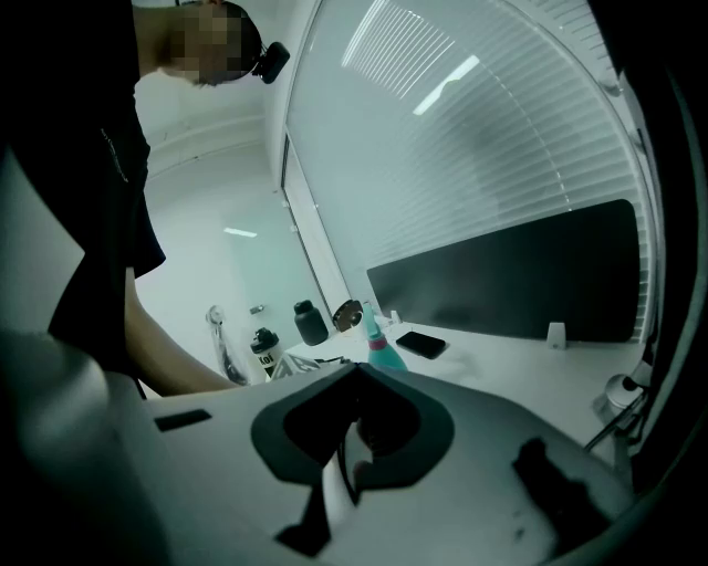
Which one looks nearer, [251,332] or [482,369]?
[482,369]

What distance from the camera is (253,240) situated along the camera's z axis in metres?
1.767

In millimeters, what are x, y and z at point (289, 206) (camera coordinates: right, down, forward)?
(-859, -979, 1970)

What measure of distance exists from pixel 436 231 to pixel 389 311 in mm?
389

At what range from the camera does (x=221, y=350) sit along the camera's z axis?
109.1 centimetres

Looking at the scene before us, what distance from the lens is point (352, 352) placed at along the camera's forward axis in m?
0.574

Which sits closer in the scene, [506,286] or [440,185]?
[506,286]

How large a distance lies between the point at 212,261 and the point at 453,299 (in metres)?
2.219

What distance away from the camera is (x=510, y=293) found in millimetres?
271

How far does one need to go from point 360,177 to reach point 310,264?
1536 millimetres

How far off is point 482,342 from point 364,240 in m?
0.598

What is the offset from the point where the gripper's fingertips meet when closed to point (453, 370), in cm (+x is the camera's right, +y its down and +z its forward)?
(21.7, 14.0, 20.1)

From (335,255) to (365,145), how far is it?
702mm

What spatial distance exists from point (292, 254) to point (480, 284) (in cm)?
195.0

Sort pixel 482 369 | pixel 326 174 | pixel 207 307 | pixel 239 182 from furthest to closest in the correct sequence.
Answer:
pixel 239 182 > pixel 207 307 > pixel 326 174 > pixel 482 369

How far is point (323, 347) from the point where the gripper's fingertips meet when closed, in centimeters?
65.0

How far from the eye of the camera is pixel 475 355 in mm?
314

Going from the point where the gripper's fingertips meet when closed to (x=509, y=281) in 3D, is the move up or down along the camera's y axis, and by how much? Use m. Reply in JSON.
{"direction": "up", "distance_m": 0.054}

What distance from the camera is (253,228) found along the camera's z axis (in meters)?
1.774

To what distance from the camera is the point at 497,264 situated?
27.9 cm

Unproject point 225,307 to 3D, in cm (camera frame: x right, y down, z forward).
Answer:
(-145.6, 29.2, 157.6)

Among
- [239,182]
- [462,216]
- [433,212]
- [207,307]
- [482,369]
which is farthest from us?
[239,182]

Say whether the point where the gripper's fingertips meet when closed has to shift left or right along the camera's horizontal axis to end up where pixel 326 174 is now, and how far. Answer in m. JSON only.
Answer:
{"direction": "left", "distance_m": 0.149}

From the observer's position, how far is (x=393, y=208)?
53.2 centimetres

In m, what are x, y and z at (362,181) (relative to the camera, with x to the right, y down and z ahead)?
(0.026, -0.397, 0.605)

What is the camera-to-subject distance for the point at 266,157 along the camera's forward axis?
186.0cm

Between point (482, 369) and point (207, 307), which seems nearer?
point (482, 369)
